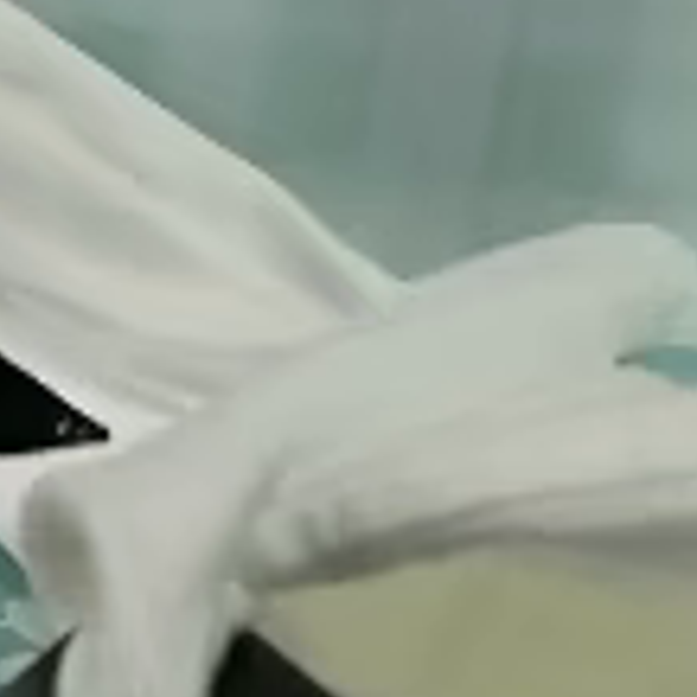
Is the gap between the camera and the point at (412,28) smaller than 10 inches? no
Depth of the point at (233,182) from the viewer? Estimated at 48.2 centimeters.
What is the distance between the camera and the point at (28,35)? Depth: 51.3 centimeters.
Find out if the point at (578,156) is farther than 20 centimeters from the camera yes
